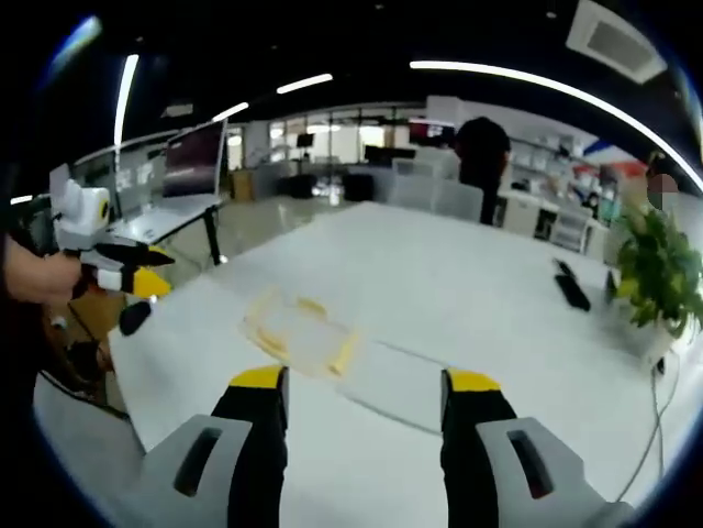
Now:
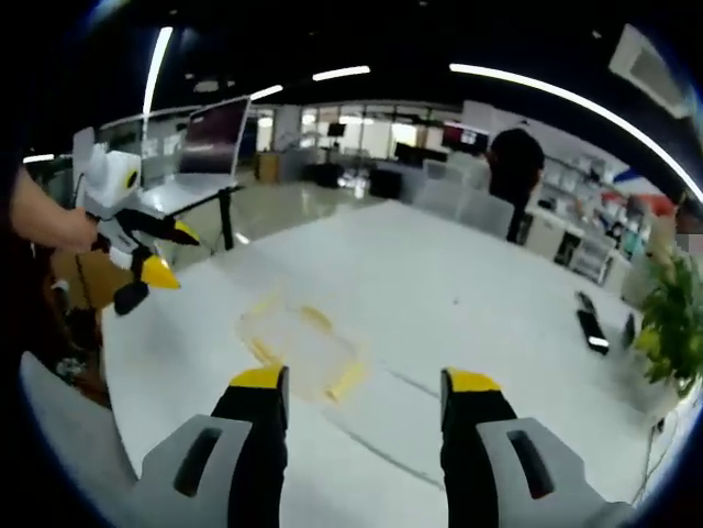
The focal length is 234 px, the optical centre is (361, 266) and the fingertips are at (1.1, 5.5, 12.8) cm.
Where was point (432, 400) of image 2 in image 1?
[427, 366]
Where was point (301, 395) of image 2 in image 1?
[305, 373]
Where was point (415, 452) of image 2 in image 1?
[417, 409]
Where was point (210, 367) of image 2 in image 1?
[221, 365]
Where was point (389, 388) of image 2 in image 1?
[385, 359]
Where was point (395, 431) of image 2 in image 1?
[396, 394]
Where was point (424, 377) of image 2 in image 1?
[416, 347]
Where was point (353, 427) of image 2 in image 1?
[356, 394]
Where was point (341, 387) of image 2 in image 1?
[341, 361]
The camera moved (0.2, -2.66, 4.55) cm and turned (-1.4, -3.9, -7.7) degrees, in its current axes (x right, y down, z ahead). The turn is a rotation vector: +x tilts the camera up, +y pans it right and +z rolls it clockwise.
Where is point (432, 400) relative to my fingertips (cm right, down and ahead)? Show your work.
In image 1: (427, 366)
Lens distortion: too large to triangulate
Depth by eye ≈ 25.1 cm
Right of the camera ≈ 8.9 cm
Down from the camera ≈ 17.0 cm
From the fingertips = (right, down, depth) - fingertips = (8.9, 17.0, 25.1) - (1.1, 5.5, 12.8) = (7.8, 11.5, 12.3) cm
Between the fingers? no
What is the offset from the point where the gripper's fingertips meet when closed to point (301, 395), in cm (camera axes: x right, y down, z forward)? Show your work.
In image 1: (305, 373)
Lens distortion: too large to triangulate
Depth by eye ≈ 24.2 cm
Right of the camera ≈ -7.2 cm
Down from the camera ≈ 15.3 cm
From the fingertips = (right, down, depth) - fingertips = (-7.2, 15.3, 24.2) - (1.1, 5.5, 12.8) = (-8.3, 9.8, 11.4) cm
Between the fingers? no
